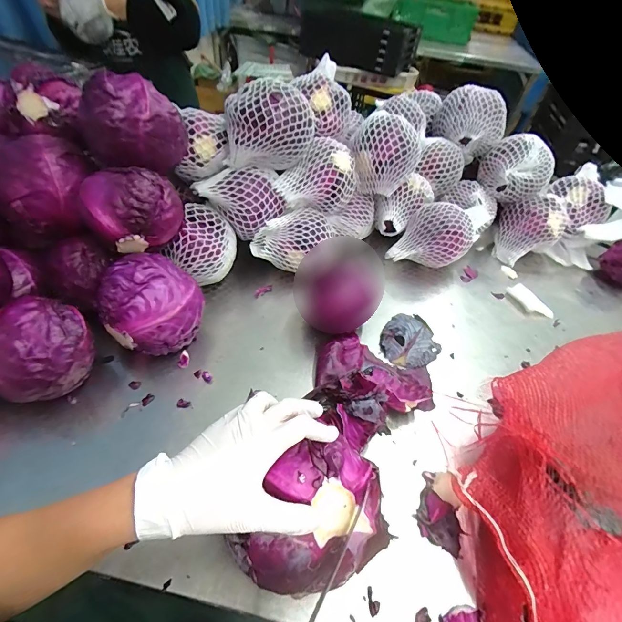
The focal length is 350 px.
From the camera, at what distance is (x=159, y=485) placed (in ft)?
0.825

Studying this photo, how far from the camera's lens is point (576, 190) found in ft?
2.454

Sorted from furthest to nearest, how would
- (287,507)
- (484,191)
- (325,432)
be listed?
(484,191) > (325,432) > (287,507)

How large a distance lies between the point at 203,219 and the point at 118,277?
161mm

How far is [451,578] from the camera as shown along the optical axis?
1.188ft

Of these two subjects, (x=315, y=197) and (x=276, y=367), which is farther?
(x=315, y=197)

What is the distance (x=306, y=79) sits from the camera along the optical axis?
0.620 m

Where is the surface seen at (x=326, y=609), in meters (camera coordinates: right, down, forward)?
(0.015, 0.286, 0.334)

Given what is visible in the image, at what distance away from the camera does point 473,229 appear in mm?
670

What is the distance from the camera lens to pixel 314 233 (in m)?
0.591

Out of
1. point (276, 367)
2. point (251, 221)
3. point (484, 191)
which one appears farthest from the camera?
point (484, 191)

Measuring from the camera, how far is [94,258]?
1.585ft

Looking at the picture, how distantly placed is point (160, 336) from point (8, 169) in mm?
284

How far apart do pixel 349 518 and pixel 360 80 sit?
2445mm

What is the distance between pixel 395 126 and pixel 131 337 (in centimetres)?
54.4

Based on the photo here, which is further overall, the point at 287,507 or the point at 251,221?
the point at 251,221

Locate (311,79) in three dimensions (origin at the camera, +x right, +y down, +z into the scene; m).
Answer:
(0.000, -0.411, 0.620)

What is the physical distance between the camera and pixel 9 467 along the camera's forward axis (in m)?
0.401

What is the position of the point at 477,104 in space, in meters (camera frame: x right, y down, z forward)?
(0.335, -0.416, 0.704)

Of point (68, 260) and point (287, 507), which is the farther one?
point (68, 260)

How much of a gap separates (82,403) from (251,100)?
474 millimetres

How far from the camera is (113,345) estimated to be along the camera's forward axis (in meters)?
0.507

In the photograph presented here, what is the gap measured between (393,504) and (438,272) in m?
0.464
